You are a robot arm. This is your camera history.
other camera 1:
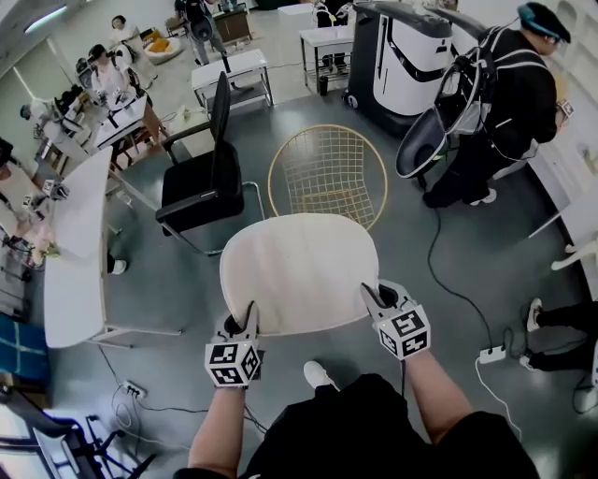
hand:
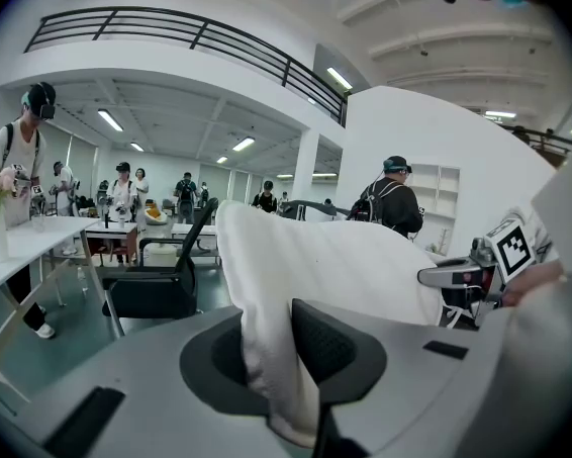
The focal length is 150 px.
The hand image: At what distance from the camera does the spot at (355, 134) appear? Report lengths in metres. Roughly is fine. 2.6 m.
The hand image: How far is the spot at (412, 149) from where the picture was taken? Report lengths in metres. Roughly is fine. 1.7 m.
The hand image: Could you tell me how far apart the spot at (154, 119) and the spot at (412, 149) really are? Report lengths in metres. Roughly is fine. 5.2 m.
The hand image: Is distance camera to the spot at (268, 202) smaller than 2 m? No.
